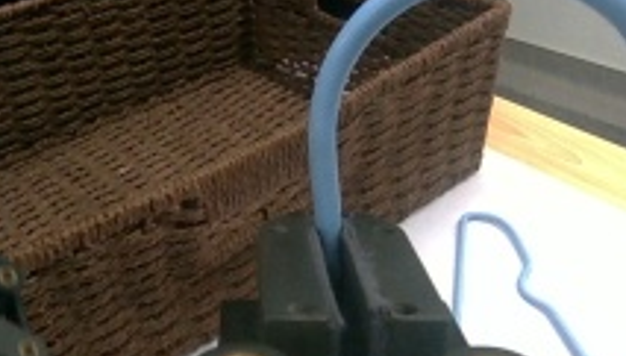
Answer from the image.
what depth is point column 595, row 51 at
Roughly is fine.
Answer:
Somewhere near 173 cm.
Where along the depth axis is point column 163, row 336, counting from the camera? Roughly is fine.
Answer:
Around 32 cm.
Let me check the distance from point column 559, row 219 to point column 407, row 351. Roughly is fine.
Answer:
Somewhere around 37 cm.
Let me know the depth of point column 198, row 92. Roughly is fine.
Answer:
That's 56 cm.
the depth at point column 559, row 219? Roughly is fine.
Answer:
Its depth is about 42 cm.
Looking at this photo, what's the depth of point column 24, row 148? Roughly is fine.
Answer:
I'd estimate 49 cm.
Which is nearer to us in this shot, point column 407, row 351 or point column 142, row 4?
Answer:
It looks like point column 407, row 351 is nearer.
Using depth, how far is point column 198, row 92 from point column 24, row 148? Roughly is fine.
Answer:
~15 cm
